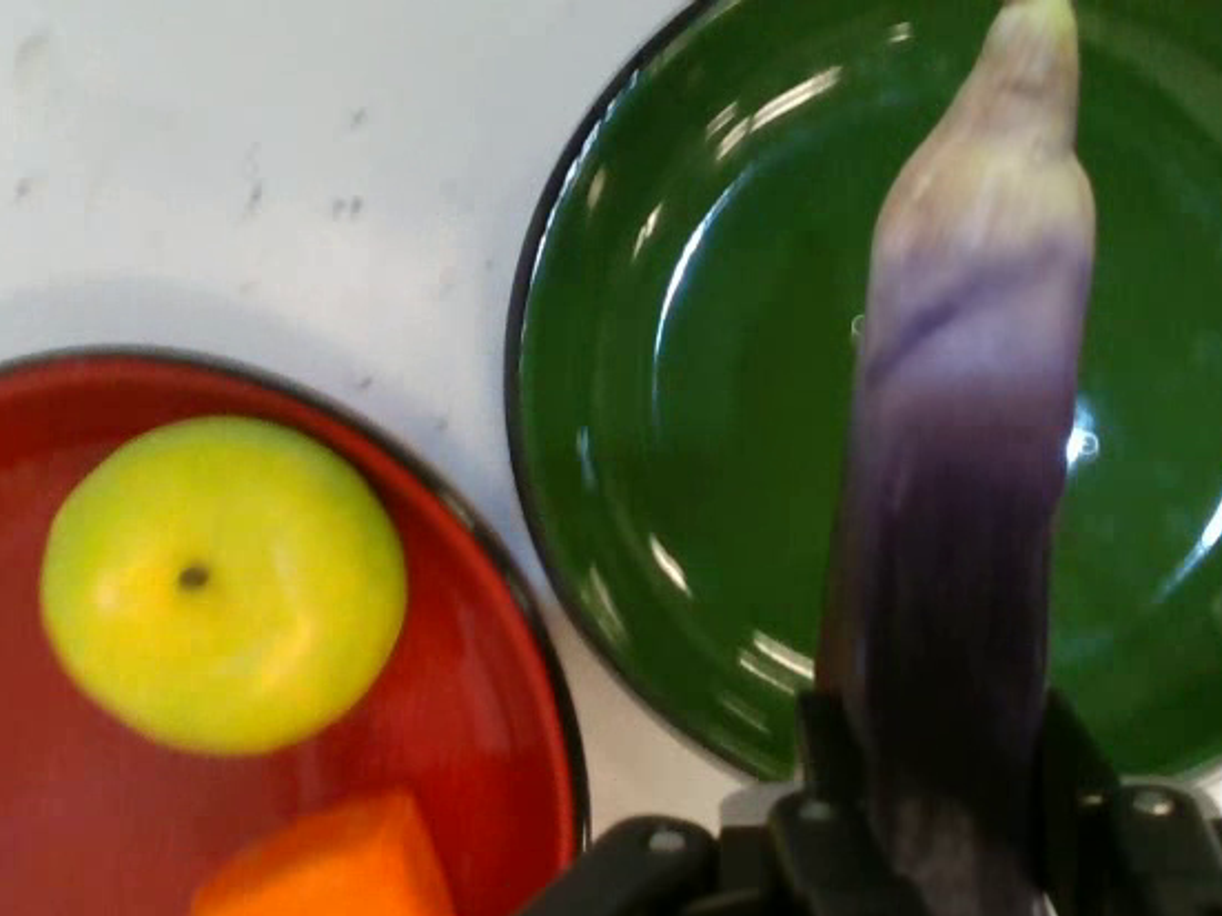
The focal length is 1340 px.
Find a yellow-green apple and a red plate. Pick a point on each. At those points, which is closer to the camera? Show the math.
Yellow-green apple: pixel (222, 584), depth ≈ 30.9 cm
Red plate: pixel (67, 886), depth ≈ 38.8 cm
Depths: 30.9 < 38.8
Closer: yellow-green apple
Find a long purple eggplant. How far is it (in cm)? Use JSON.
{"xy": [965, 489], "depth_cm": 16.2}
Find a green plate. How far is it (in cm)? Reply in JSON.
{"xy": [688, 400], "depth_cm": 35.4}
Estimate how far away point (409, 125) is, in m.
0.37
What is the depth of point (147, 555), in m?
0.31
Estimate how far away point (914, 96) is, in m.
0.34
